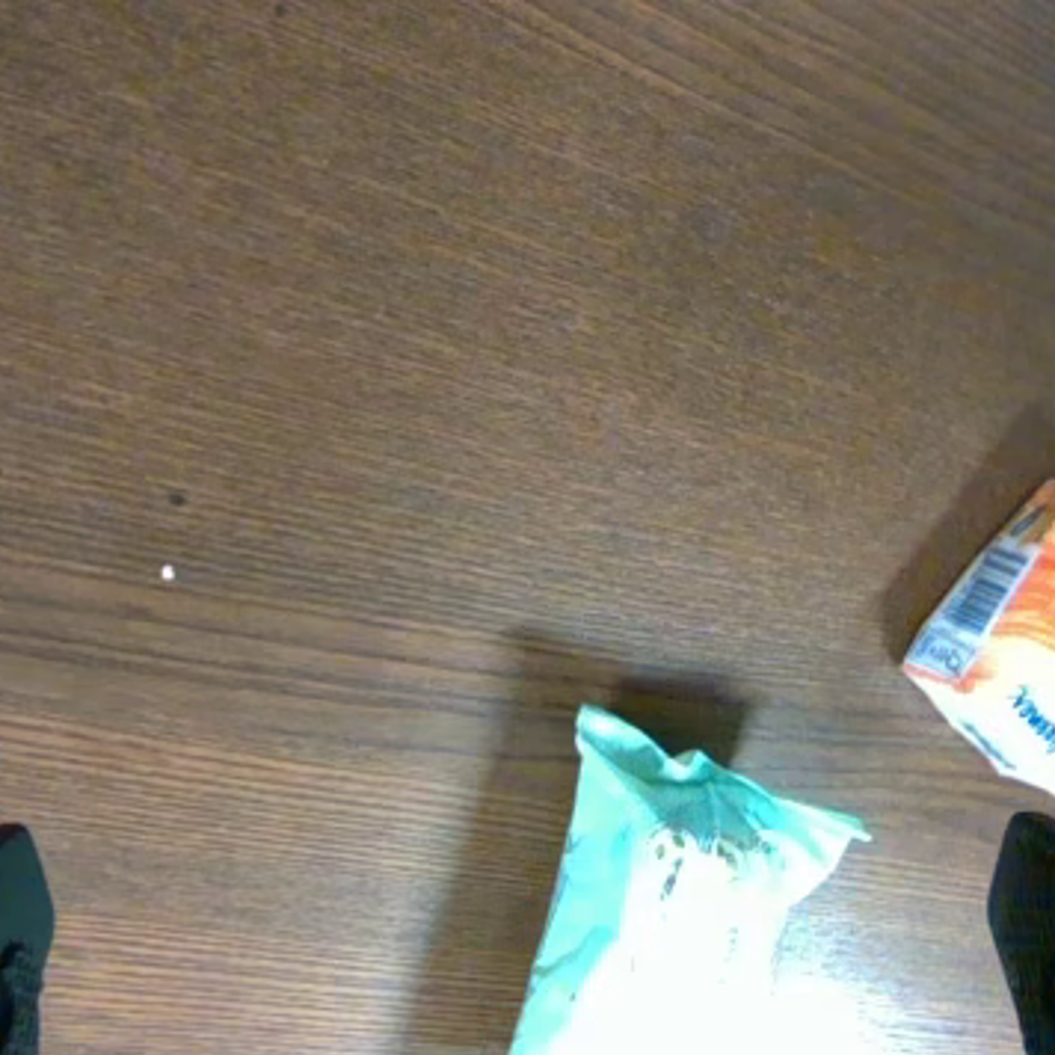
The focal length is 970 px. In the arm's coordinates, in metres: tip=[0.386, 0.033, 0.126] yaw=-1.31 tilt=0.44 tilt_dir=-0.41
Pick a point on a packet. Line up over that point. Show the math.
Packet: at (1053, 623)
Where the gripper would land: (356, 610)
Gap right in the image ≈ 0.183 m
Gap up in the image ≈ -0.006 m
Image right, in the arm's axes = (cos(yaw), sin(yaw)) = (cos(-1.31), sin(-1.31)) = (0.258, -0.966)
Image up, in the arm's axes = (-sin(yaw), cos(yaw)) = (0.966, 0.258)
Move = gap right × image right + gap up × image up = 0.183 × (0.258, -0.966) + (-0.006) × (0.966, 0.258) = (0.041, -0.178) m
Target = tip + move = (0.386, 0.033) + (0.041, -0.178) = (0.427, -0.145) m
Length of the move = √(0.041² + (-0.178)²) = 0.183 m
Already lined up (within 0.02 m)? 0.183 ≥ 0.02, so no
